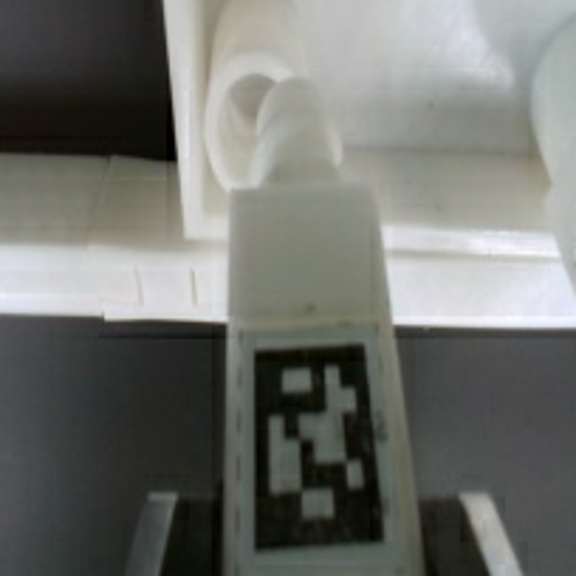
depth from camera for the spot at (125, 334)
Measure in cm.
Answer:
22.1 centimeters
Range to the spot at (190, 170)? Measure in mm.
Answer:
146 millimeters
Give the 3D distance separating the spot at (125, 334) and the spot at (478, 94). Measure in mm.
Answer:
170 millimeters
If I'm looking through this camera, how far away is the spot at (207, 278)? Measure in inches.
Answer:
6.3 inches
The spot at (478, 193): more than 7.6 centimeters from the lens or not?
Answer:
yes
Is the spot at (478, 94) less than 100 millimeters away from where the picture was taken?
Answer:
no
